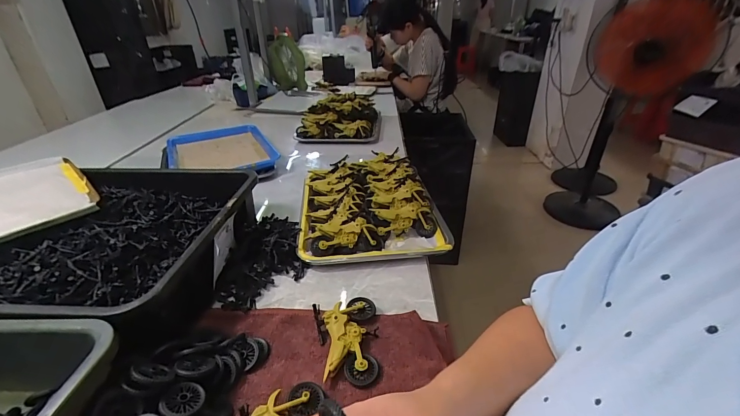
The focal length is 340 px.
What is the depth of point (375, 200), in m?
0.644
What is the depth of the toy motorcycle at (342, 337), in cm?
40.7
